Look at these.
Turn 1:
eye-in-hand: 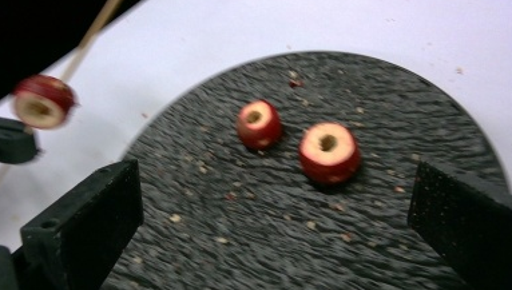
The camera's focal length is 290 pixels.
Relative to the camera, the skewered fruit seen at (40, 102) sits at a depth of 0.160 m.
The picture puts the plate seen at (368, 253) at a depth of 0.127 m.
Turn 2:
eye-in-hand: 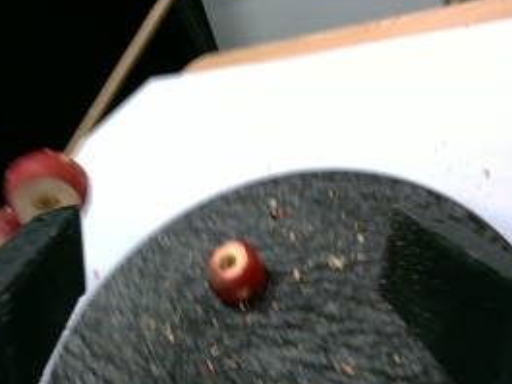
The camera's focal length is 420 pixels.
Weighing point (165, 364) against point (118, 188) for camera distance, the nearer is point (165, 364).
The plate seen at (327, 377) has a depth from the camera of 0.162 m.
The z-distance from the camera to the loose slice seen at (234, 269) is 0.200 m.
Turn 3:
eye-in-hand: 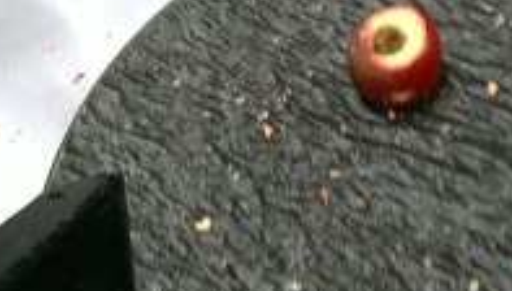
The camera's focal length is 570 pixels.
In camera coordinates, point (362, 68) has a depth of 0.162 m.
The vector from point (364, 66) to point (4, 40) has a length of 0.178 m.
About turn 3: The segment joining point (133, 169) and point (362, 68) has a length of 0.077 m.
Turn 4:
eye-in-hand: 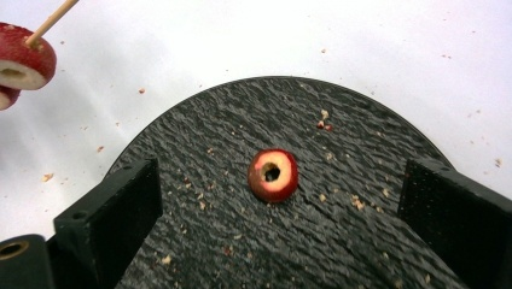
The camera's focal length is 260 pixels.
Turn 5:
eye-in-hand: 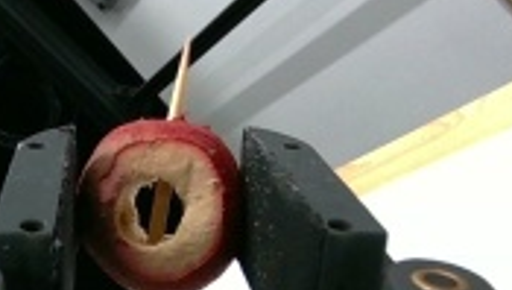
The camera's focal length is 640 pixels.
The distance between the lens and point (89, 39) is 1.547 m.
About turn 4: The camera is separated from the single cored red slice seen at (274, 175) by 0.143 m.
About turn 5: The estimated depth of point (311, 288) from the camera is 0.081 m.
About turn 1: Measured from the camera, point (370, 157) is 0.155 m away.
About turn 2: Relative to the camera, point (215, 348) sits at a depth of 0.191 m.
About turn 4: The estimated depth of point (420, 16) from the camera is 0.200 m.
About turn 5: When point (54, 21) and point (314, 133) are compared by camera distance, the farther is point (314, 133).
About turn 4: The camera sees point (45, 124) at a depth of 0.206 m.
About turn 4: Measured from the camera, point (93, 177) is 0.183 m away.
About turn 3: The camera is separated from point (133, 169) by 0.183 m.
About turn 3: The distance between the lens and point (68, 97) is 0.234 m.
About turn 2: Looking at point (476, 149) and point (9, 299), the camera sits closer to point (9, 299).
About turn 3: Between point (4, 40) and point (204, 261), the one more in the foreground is point (204, 261).
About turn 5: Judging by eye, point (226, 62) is 1.836 m from the camera.
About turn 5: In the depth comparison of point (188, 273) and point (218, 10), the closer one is point (188, 273).
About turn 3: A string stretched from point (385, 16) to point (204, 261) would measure 0.088 m.
